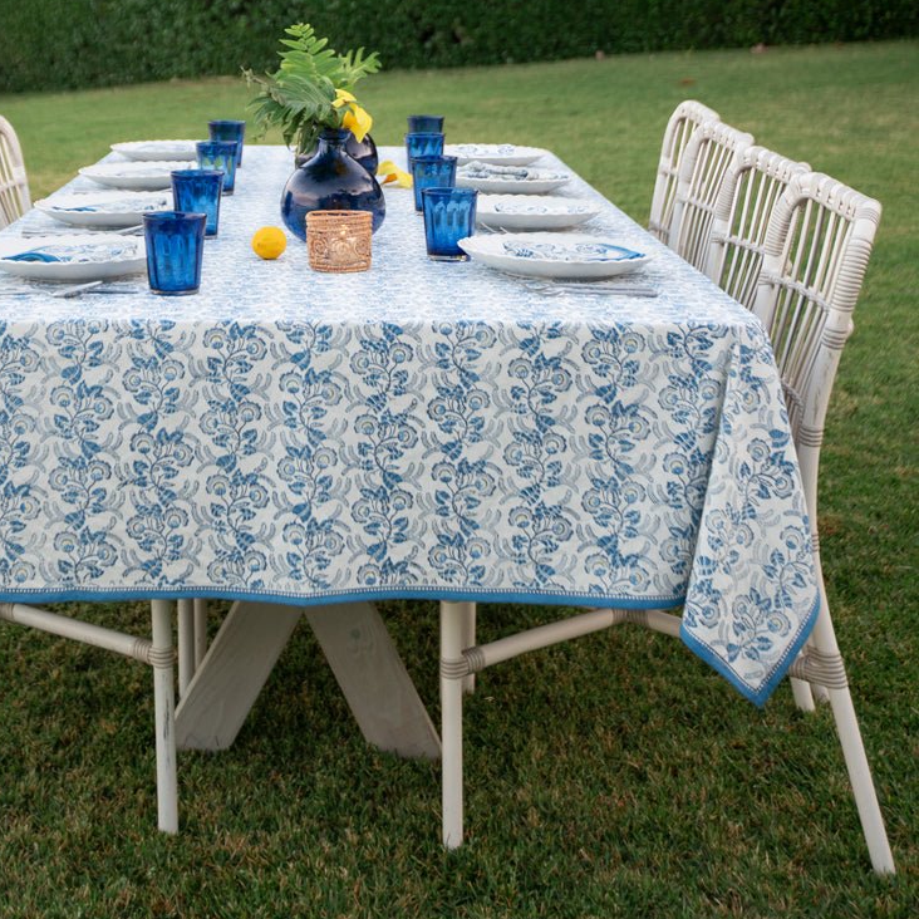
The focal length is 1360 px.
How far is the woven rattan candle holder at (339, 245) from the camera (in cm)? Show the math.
Opposite edges: (305, 241), (372, 241)
Physical span: about 11.6 cm
Span in pixels = 372 - 305 = 67 px
Distance = focal length * physical span / span in pixels = 1360 * 11.6 / 67 = 235.5 cm
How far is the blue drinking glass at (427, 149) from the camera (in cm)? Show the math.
Opposite edges: (411, 132), (411, 172)
Physical span: about 10.1 cm
Span in pixels = 172 - 132 = 40 px
Distance = focal length * physical span / span in pixels = 1360 * 10.1 / 40 = 343.4 cm
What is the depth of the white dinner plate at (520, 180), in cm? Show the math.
Opposite edges: (456, 175), (567, 182)
Physical span: about 27.0 cm
Span in pixels = sqrt((567 - 456)^2 + (182 - 175)^2) = 111 px
Distance = focal length * physical span / span in pixels = 1360 * 27.0 / 111 = 330.8 cm
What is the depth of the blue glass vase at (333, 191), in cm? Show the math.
Opposite edges: (342, 130), (303, 240)
Physical span: about 23.2 cm
Span in pixels = sqrt((342 - 303)^2 + (240 - 130)^2) = 117 px
Distance = focal length * physical span / span in pixels = 1360 * 23.2 / 117 = 269.7 cm
